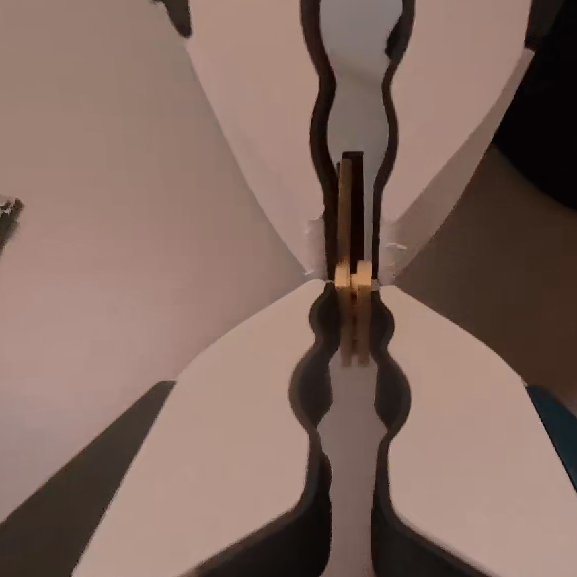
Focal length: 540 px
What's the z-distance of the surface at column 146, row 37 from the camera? Roughly 27.4cm from the viewpoint.
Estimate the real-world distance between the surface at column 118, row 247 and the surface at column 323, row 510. It's about 17.8cm.
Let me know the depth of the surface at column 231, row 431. It's about 8.4cm away.
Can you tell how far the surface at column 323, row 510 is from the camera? 7.6cm, roughly.
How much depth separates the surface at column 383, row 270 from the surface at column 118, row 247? Around 10.9cm deeper.
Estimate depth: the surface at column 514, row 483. The surface at column 514, row 483 sits about 7.1cm away.
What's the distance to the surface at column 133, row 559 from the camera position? Close to 6.5cm.
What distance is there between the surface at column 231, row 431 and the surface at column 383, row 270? roughly 5.7cm
